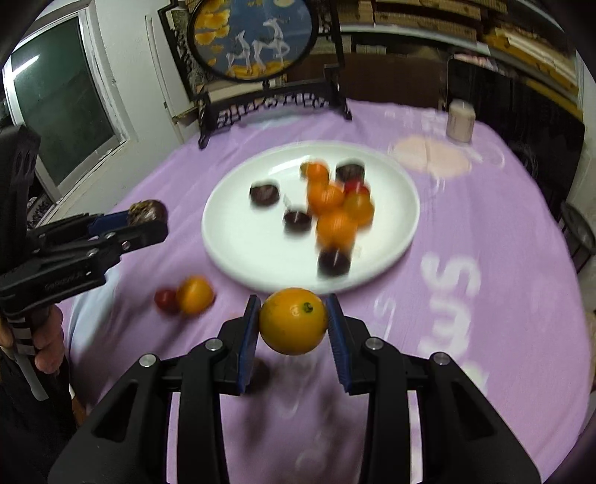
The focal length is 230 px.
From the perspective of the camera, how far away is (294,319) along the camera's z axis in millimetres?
100

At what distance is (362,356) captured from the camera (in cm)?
7.1

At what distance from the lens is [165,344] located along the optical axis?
191 millimetres

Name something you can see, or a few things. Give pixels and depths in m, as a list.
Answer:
- purple tablecloth (484, 231): 0.216 m
- orange citrus fruit (292, 321): 0.099 m
- white plate (238, 257): 0.242 m

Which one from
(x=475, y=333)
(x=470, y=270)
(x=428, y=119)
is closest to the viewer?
(x=475, y=333)

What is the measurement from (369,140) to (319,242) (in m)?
0.294

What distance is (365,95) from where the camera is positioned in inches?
37.79

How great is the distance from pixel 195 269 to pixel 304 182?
0.189 metres

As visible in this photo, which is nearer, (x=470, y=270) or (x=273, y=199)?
(x=470, y=270)

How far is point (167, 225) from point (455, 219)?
12.34 inches

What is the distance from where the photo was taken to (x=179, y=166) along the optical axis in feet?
1.520

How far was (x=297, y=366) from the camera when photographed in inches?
6.67

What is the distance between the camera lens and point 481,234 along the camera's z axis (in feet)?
0.704

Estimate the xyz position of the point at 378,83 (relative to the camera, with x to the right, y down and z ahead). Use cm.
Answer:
(41.6, -79.9, 88.5)

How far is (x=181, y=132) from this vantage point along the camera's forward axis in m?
1.293

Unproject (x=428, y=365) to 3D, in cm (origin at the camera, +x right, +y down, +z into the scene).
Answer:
(4.7, 4.3, 6.2)

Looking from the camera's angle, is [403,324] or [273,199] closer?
[403,324]

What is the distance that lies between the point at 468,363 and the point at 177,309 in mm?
287
